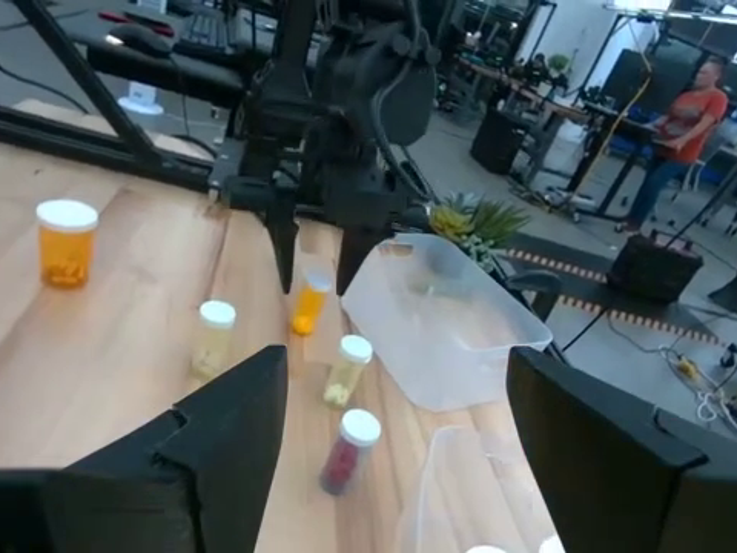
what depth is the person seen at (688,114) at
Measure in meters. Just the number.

3.73

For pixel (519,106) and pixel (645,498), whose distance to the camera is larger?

pixel (519,106)

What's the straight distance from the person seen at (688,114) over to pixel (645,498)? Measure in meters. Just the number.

4.53

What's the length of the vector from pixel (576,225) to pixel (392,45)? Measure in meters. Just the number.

4.47

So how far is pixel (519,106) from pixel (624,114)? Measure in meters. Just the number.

0.91

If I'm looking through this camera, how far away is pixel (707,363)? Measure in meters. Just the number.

3.06

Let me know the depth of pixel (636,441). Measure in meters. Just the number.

0.07

